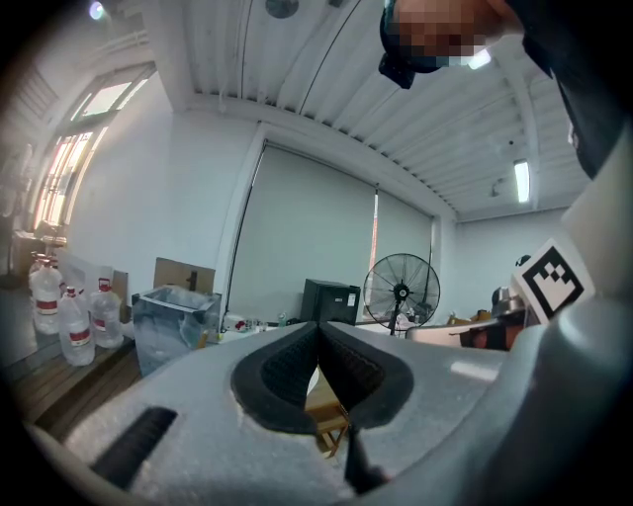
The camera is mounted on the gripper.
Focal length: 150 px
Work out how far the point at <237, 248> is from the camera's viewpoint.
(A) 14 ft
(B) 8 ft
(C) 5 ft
(C) 5 ft
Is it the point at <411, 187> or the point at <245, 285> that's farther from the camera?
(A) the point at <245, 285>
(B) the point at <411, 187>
(B) the point at <411, 187>
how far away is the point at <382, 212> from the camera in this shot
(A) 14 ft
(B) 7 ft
(B) 7 ft
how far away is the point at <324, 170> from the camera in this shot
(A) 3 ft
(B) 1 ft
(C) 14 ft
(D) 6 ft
(D) 6 ft
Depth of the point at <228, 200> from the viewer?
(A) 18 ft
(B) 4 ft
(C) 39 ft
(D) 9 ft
(B) 4 ft
